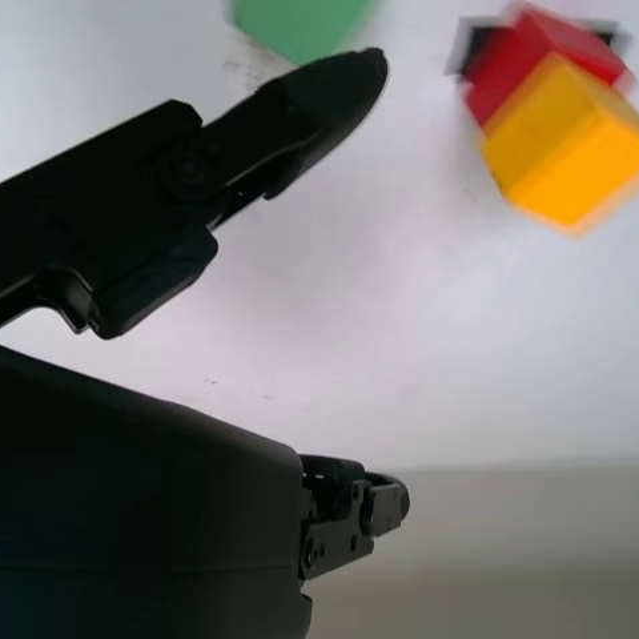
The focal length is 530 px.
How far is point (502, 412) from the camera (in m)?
0.62
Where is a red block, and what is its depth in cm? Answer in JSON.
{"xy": [514, 52], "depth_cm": 24.8}
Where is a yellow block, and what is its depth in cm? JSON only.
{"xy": [567, 145], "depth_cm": 21.1}
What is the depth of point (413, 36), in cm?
26.7
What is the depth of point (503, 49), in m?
0.26
